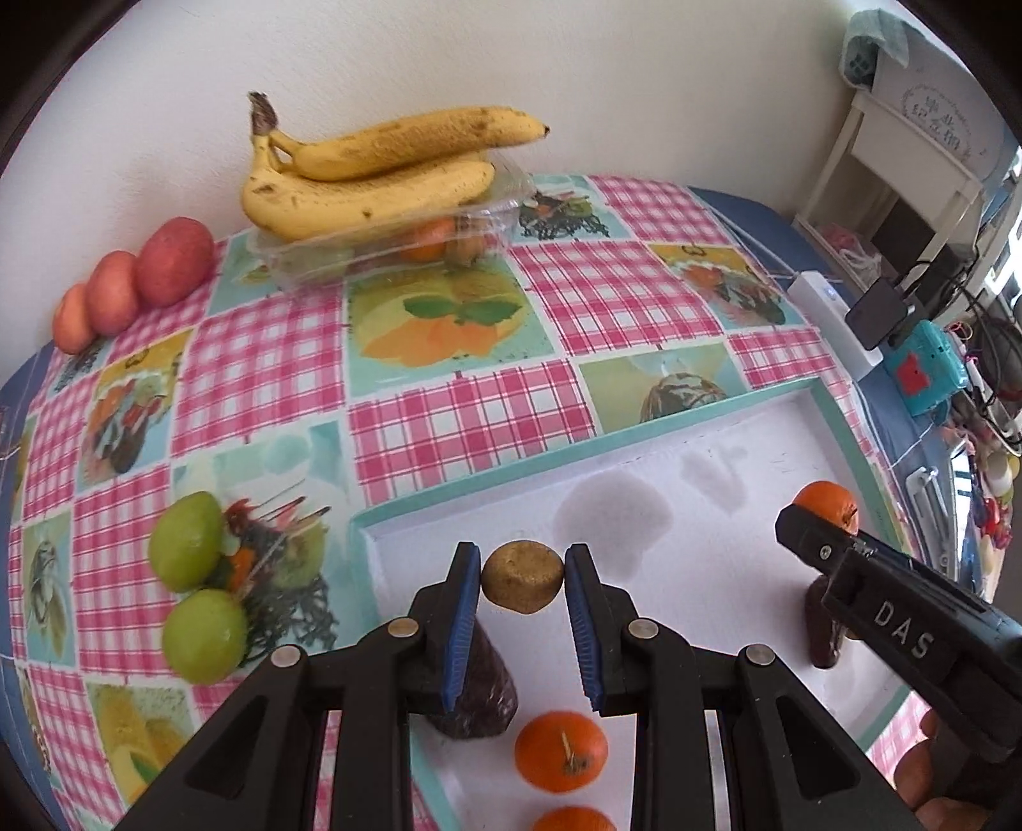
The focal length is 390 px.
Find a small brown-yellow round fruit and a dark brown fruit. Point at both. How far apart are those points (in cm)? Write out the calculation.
Small brown-yellow round fruit: at (522, 579), depth ≈ 11.4 cm
Dark brown fruit: at (476, 697), depth ≈ 11.4 cm
Gap in the image plane ≈ 4.8 cm
Depth gap = 11.4 − 11.4 = 0.0 cm
Total distance = √(gap in the image plane² + depth gap²) = √(4.8² + 0.0²) = 4.8 cm
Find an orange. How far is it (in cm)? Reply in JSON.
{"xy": [828, 505], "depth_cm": 12.7}
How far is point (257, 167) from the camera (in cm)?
15.5
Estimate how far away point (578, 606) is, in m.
0.09
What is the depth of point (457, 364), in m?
0.20
